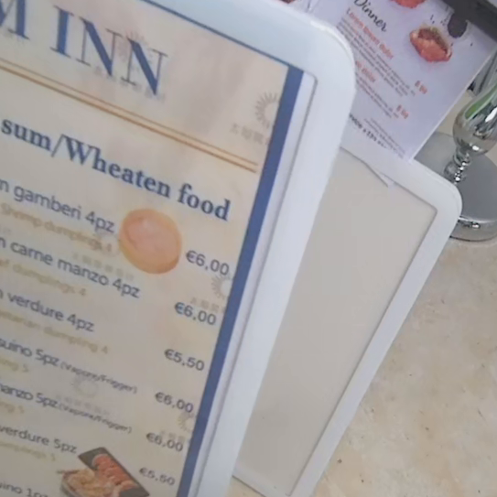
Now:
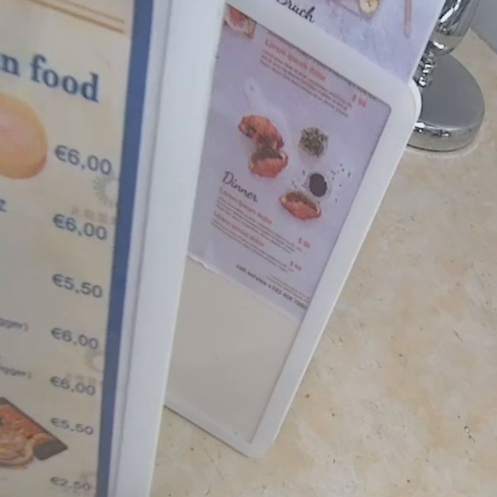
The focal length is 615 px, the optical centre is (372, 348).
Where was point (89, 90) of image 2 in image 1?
[221, 211]
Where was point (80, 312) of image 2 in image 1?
[182, 381]
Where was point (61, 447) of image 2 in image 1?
[144, 494]
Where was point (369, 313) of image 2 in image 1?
[398, 387]
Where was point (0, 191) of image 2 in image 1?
[136, 282]
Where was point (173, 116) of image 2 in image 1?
[283, 235]
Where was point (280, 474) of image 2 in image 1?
out of view
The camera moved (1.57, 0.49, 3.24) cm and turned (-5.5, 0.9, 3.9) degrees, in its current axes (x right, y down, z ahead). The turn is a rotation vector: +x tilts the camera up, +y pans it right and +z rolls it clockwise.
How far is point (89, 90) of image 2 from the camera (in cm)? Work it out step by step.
Match in image 1: (221, 211)
Lens distortion: small, but non-square pixels can throw off triangulation
Estimated depth ≈ 14.3 cm
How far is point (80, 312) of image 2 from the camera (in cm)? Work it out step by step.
Match in image 1: (182, 381)
Lens distortion: small
With the camera's turn undone = (182, 381) rotated by (5.5, -0.9, -3.9) degrees = (172, 335)
Parallax in x = 172 − 80 = 92 px
Pixels from centre = 172 − 372 = -200 px
Depth = (focal length × move right − pixels from centre × move ahead) / parallax = (615 × 1.57 − (-200) × 3.24) / 92 = (965.55 − (-648)) / 92 = 1613.55 / 92 = 17.5 cm
